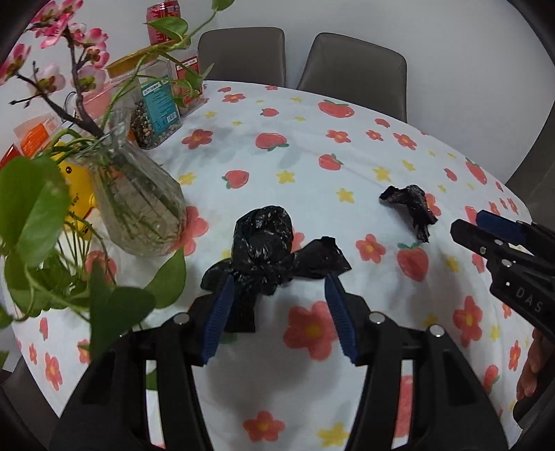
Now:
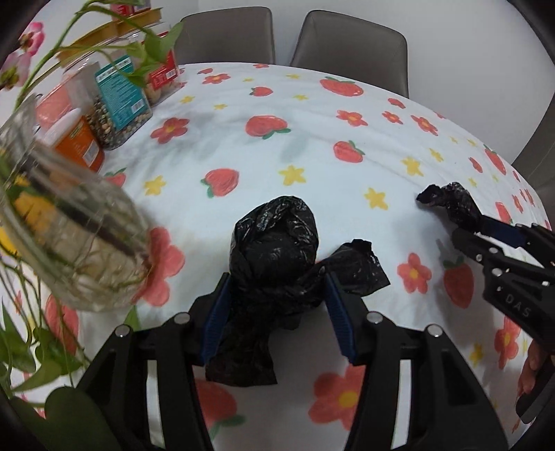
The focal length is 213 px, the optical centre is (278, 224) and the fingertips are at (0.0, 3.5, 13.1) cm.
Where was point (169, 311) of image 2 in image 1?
[194, 259]
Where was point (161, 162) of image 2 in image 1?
[192, 163]
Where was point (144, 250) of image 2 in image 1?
[182, 216]
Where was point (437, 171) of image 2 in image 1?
[405, 178]
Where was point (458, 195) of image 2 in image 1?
[412, 194]
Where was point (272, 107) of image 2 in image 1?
[277, 126]
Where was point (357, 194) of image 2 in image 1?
[332, 192]
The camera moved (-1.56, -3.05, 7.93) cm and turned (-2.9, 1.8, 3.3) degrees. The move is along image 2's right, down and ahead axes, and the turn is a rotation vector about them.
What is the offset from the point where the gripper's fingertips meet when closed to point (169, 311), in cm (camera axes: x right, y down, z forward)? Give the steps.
Same point in image 1: (194, 259)
Lens distortion: too large to triangulate
Depth ≈ 12.7 cm
Right of the camera ≈ -7.7 cm
Down from the camera ≈ 6.1 cm
Offset = (right, down, depth) - fingertips = (-7.7, 6.1, 12.7) - (0.0, 3.5, 13.1) = (-7.7, 2.6, -0.4) cm
Is that point where the fingertips would close? no
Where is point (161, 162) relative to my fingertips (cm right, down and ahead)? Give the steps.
Same point in image 1: (192, 163)
Lens distortion: too large to triangulate
Depth ≈ 19.7 cm
Right of the camera ≈ -12.6 cm
Down from the camera ≈ -6.7 cm
Offset = (right, down, depth) - fingertips = (-12.6, -6.7, 19.7) - (0.0, 3.5, 13.1) = (-12.6, -10.2, 6.6) cm
Is that point where the fingertips would close? no
